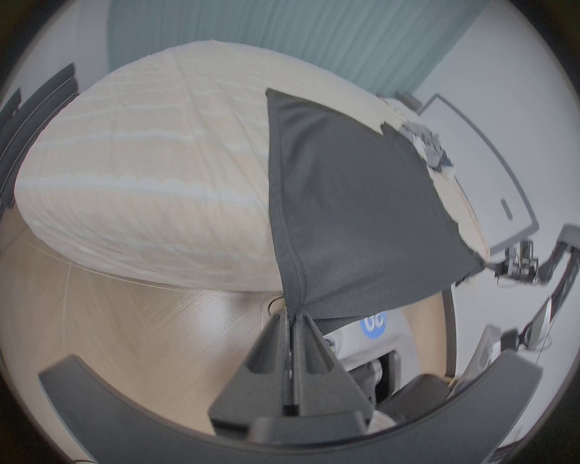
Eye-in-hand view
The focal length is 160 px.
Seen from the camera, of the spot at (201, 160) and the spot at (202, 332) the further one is the spot at (202, 332).
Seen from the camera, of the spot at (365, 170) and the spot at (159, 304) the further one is the spot at (159, 304).
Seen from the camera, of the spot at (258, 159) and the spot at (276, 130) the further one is the spot at (276, 130).
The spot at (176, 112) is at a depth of 6.4 in.
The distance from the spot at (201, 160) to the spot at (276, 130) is 5.0 in.
